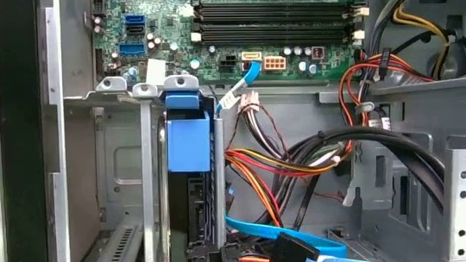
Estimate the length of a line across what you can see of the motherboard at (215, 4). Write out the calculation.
Real span ≈ 23.6 cm
Opposite edges: (92, 4), (361, 4)
Apparent span = 361 - 92 = 269 px
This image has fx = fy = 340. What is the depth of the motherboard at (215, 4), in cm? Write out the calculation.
Depth = focal length · real span / apparent span = 340 · 23.6 / 269 = 29.8 cm
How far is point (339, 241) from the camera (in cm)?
31.1
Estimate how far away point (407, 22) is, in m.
0.27
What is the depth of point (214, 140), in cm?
18.3
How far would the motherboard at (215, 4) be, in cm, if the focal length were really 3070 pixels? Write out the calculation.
Depth = focal length · real span / apparent span = 3070 · 23.6 / 269 = 269.3 cm
